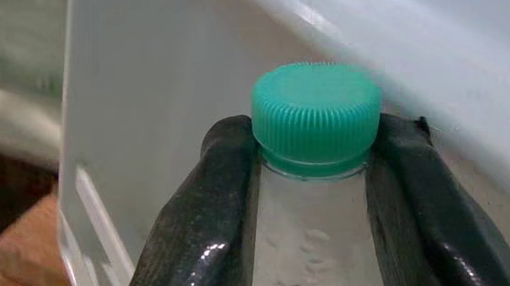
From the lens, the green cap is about 7.5 cm away.
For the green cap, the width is 2.8 cm.
